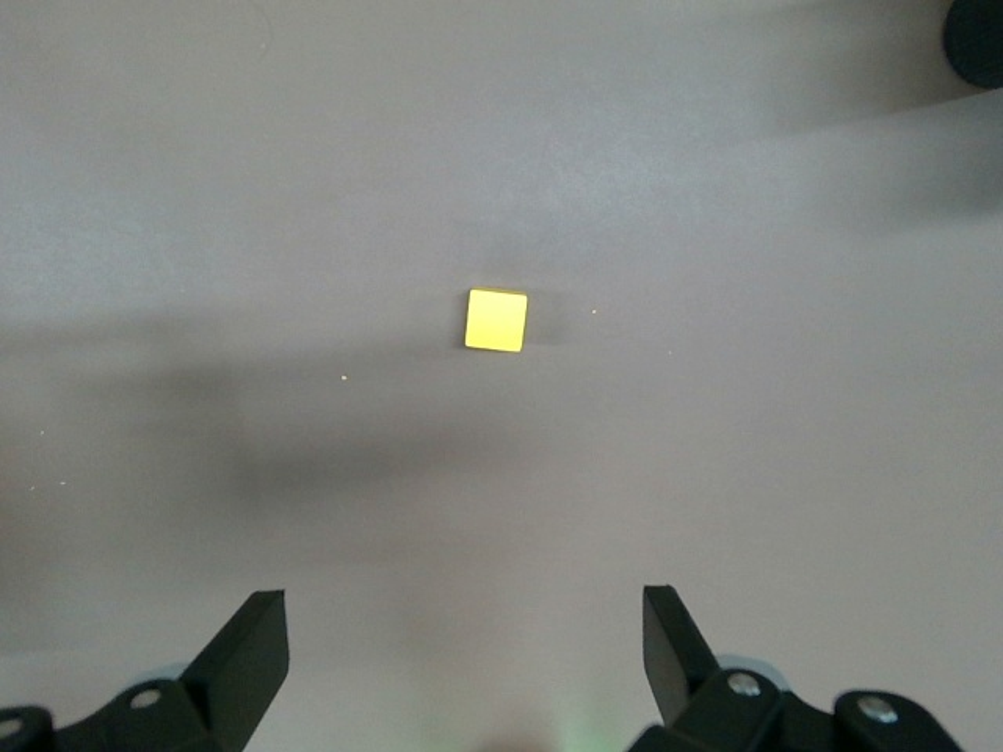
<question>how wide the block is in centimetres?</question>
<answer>5.2</answer>
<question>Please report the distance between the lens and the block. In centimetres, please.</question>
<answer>52.0</answer>
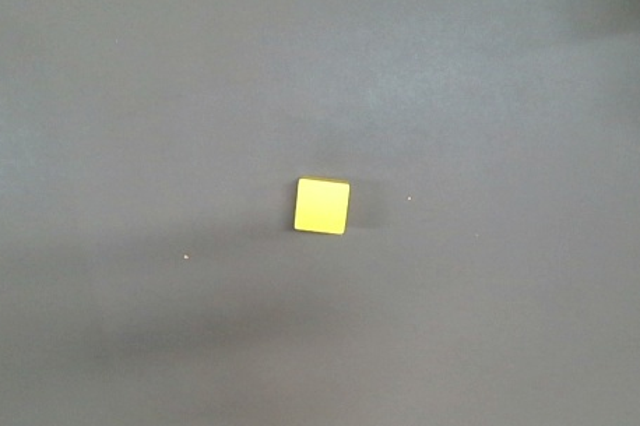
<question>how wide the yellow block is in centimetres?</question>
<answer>5.3</answer>
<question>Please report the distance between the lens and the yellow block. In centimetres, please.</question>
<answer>52.0</answer>
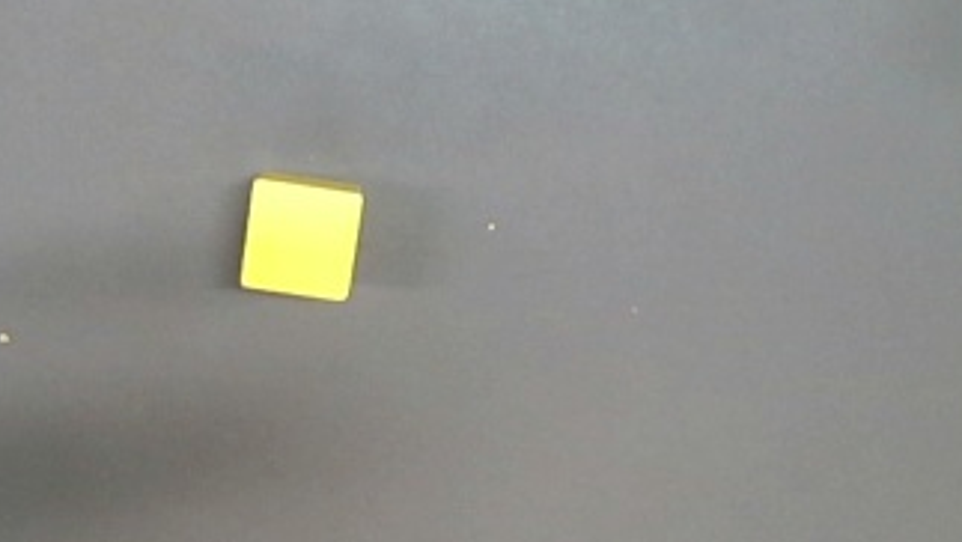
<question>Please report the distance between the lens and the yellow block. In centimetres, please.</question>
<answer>51.1</answer>
